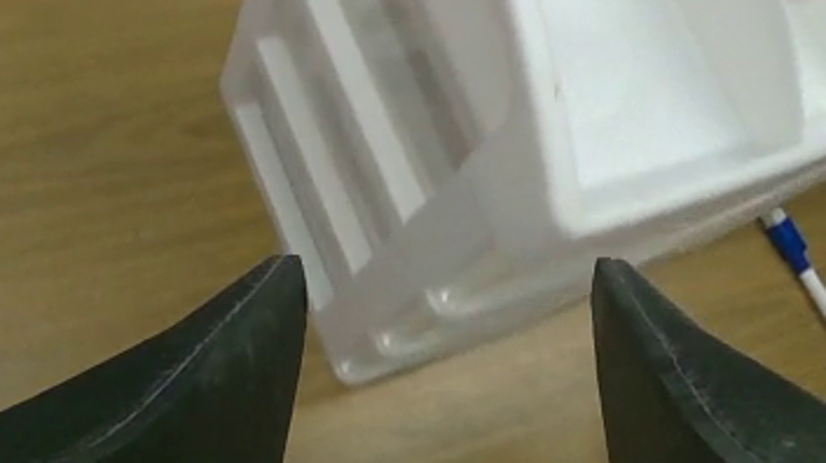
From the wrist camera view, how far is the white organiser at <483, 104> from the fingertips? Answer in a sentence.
Distance is 11.3 cm.

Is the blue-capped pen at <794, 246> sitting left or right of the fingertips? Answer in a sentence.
Pretty sure it's right.

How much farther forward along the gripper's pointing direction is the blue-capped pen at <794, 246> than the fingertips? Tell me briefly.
Estimated 23.2 cm.

